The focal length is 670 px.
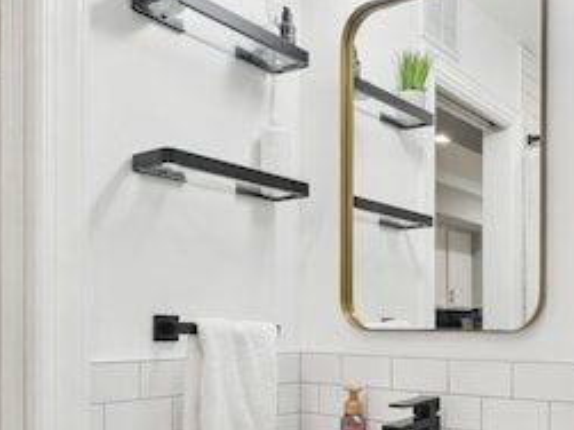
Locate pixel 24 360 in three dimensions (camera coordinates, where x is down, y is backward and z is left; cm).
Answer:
(30, -143, 51)

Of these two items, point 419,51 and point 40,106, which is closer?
point 40,106

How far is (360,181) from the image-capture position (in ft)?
6.13

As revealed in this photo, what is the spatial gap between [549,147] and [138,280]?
97 cm

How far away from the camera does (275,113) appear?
1.93 meters

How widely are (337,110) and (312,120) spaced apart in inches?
3.4

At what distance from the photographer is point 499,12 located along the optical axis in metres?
1.61

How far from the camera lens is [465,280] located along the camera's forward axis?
62.1 inches

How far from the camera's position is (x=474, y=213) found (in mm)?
1578

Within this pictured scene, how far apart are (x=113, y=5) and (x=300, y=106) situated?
587 millimetres

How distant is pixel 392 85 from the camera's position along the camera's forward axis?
72.6 inches

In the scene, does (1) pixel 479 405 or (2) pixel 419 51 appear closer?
(1) pixel 479 405

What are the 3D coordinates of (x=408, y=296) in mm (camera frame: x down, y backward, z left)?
(211, -1701, -319)

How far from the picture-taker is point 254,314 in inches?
71.2

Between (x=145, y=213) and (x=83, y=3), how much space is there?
1.42 feet

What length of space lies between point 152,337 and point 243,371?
0.73 ft

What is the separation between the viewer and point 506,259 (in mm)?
1509

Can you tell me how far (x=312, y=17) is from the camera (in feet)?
6.74

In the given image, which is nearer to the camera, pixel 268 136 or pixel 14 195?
pixel 14 195

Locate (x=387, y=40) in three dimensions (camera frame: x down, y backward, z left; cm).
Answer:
(-46, -187, -28)

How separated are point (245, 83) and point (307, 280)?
1.80ft
